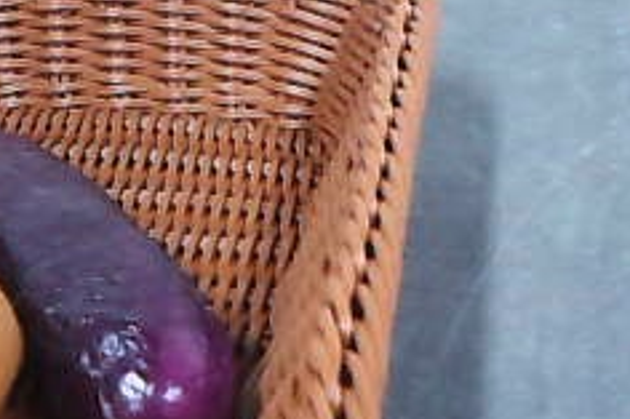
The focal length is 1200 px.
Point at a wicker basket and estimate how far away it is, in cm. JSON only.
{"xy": [230, 73], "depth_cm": 38.3}
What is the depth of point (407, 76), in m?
0.305
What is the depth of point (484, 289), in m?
0.341
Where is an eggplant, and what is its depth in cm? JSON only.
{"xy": [132, 353], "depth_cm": 24.5}
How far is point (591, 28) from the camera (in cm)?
46.1
